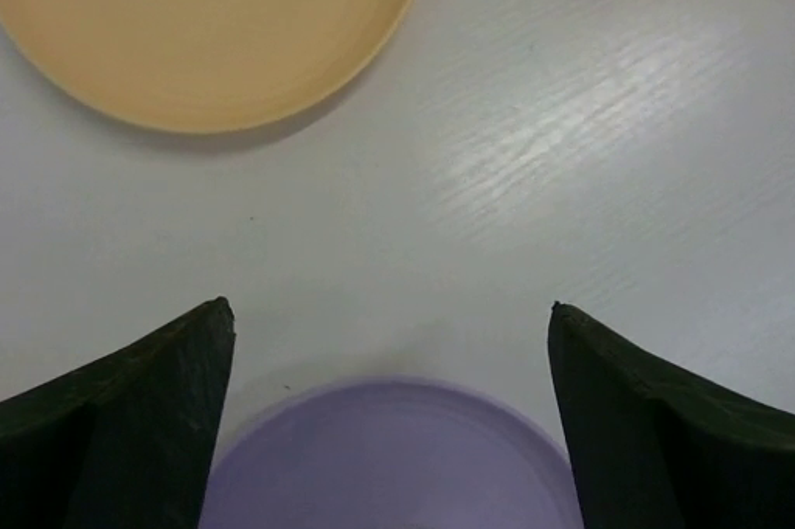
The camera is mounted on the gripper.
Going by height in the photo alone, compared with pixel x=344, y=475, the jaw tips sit higher.
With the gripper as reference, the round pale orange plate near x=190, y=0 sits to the left.
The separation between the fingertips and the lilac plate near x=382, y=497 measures 162mm.
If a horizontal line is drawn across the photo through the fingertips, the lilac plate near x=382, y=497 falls below it.
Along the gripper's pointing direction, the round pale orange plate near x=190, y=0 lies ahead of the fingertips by 184mm.
